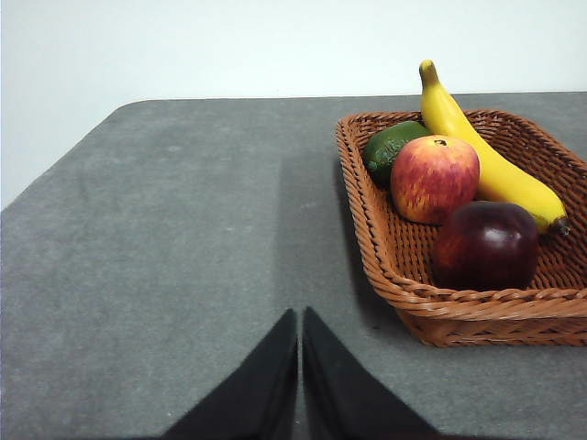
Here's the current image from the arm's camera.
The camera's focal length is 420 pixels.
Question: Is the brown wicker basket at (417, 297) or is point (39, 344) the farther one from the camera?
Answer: Point (39, 344)

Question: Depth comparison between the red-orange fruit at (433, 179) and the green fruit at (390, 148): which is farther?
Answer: The green fruit

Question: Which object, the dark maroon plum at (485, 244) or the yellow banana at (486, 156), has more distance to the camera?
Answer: The yellow banana

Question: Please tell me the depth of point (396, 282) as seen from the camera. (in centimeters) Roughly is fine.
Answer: ~22 cm

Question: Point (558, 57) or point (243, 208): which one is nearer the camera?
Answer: Point (243, 208)

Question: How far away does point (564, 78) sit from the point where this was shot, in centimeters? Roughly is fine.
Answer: ~71 cm

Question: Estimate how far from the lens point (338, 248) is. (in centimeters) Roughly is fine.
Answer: ~35 cm

